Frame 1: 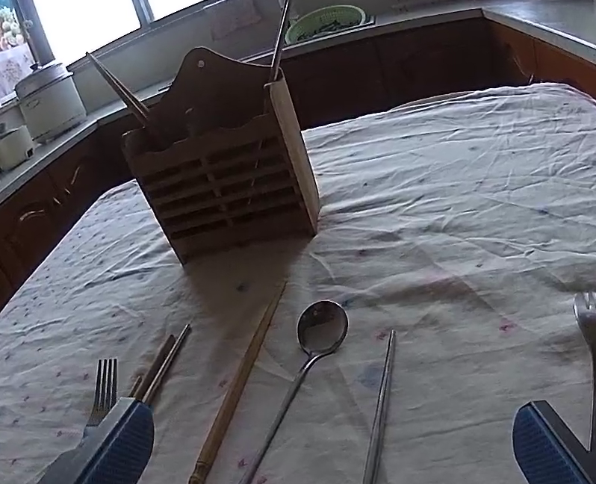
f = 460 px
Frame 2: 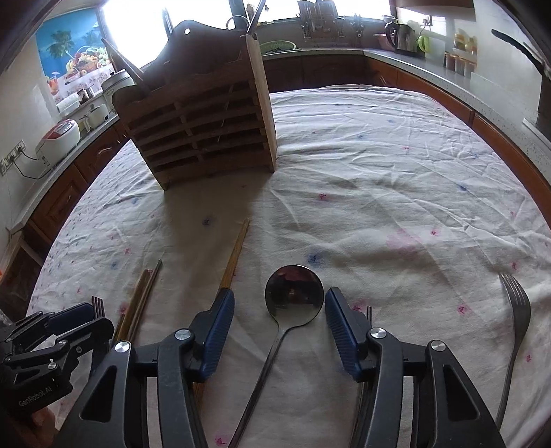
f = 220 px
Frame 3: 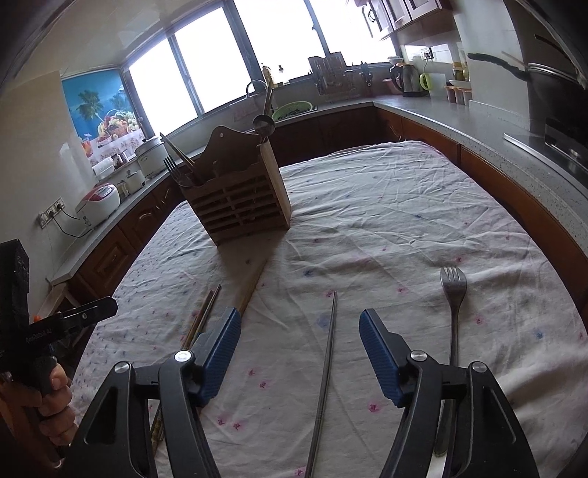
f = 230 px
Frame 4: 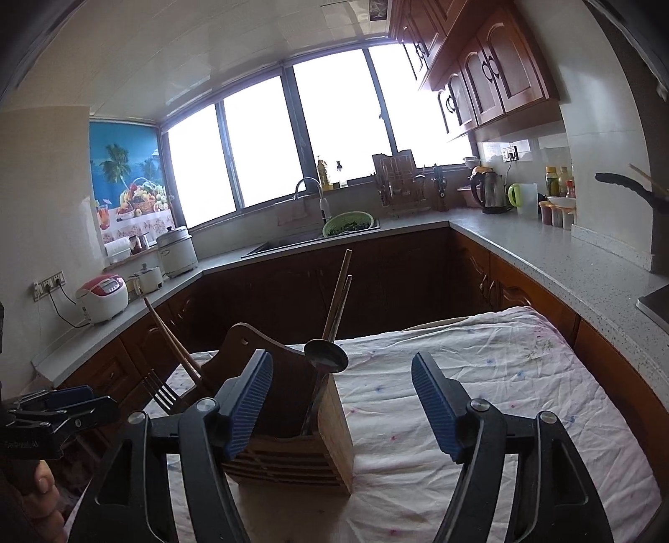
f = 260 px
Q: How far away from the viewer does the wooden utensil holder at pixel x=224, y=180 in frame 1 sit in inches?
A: 15.7 in
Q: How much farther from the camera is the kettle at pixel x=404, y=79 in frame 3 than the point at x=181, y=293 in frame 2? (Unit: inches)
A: 33.4 in
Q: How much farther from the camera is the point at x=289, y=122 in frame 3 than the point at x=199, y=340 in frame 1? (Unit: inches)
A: 35.4 in
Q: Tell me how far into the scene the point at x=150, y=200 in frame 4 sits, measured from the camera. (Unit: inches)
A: 67.6 in
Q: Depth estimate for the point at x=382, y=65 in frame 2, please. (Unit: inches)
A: 27.2 in
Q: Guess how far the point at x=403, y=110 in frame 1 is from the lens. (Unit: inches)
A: 24.9 in
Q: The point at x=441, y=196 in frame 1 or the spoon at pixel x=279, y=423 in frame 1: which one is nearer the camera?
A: the spoon at pixel x=279, y=423 in frame 1
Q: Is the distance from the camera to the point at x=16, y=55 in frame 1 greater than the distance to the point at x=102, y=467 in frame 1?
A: yep
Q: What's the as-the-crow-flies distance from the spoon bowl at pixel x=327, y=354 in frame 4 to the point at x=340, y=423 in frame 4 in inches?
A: 3.6 in
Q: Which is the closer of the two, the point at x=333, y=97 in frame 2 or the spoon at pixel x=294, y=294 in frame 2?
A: the spoon at pixel x=294, y=294 in frame 2
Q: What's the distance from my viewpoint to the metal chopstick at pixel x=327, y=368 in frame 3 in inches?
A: 6.9 in
